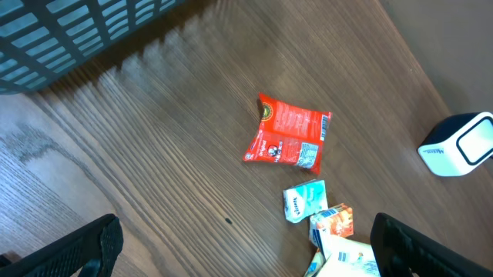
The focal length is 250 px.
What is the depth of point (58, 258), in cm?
6.5
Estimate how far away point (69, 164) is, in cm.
32.2
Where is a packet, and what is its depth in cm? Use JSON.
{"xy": [290, 138], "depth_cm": 38.7}
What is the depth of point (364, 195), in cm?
47.2
